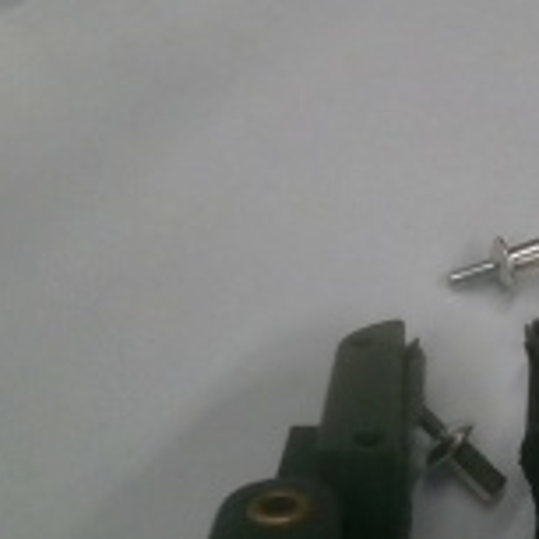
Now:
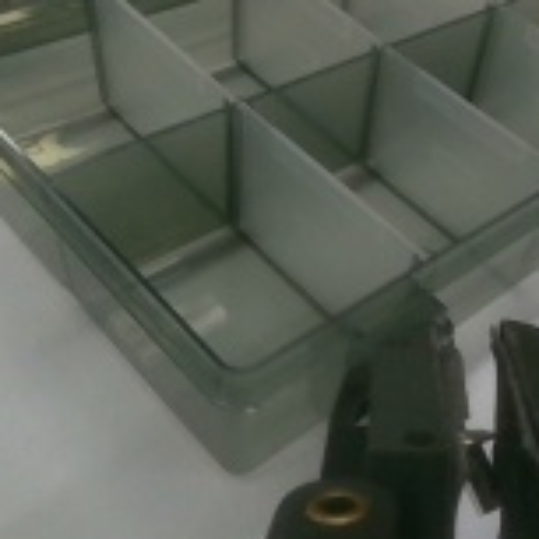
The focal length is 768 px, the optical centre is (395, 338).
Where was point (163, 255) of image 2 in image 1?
out of view
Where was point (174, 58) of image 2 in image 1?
out of view
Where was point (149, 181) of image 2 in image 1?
out of view
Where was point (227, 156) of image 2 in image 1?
out of view
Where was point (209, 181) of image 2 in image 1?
out of view
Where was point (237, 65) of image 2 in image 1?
out of view
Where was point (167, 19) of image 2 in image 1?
out of view
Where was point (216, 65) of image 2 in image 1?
out of view
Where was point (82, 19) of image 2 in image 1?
out of view
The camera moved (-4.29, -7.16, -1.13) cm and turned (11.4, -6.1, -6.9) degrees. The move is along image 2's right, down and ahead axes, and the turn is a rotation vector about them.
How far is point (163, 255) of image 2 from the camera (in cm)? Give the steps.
Match in image 1: out of view, so can't triangulate
Estimated depth ≈ 19.7 cm
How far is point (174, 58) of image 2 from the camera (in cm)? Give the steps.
Match in image 1: out of view, so can't triangulate
Estimated depth ≈ 18.7 cm
